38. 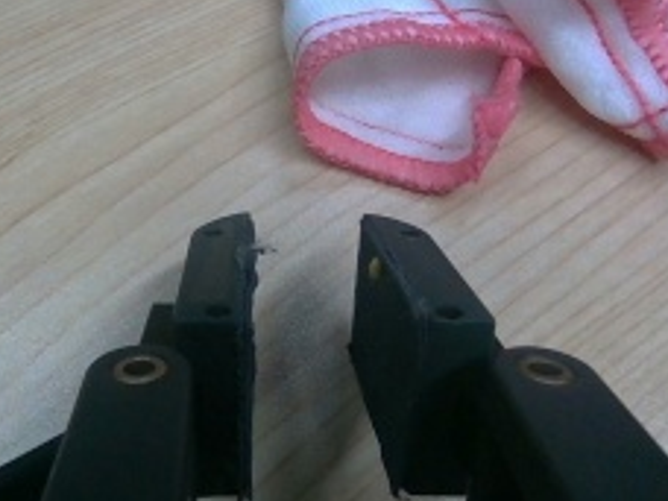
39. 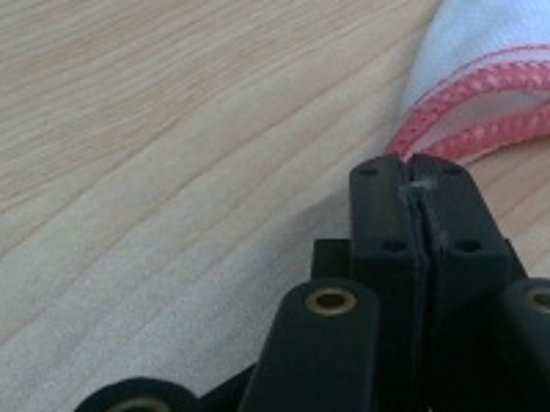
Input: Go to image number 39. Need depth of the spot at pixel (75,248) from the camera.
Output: About 0.118 meters
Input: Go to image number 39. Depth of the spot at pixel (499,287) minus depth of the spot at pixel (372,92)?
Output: About -0.055 meters
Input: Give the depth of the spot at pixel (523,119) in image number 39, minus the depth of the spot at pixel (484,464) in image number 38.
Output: 0.038 meters
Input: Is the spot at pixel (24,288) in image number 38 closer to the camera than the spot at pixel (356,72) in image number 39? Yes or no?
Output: Yes
